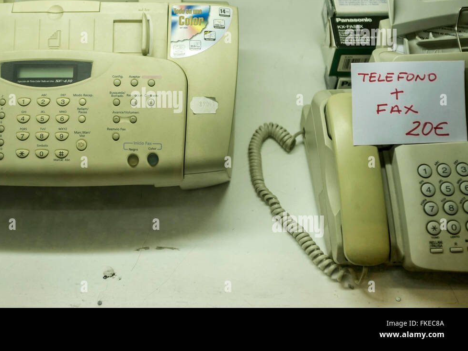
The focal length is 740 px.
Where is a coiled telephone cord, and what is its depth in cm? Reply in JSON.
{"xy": [281, 211], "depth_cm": 80.7}
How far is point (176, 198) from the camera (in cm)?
83.6
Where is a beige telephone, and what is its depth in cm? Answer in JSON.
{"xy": [75, 66], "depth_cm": 76.2}
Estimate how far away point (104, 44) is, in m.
0.784
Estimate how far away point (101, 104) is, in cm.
74.5
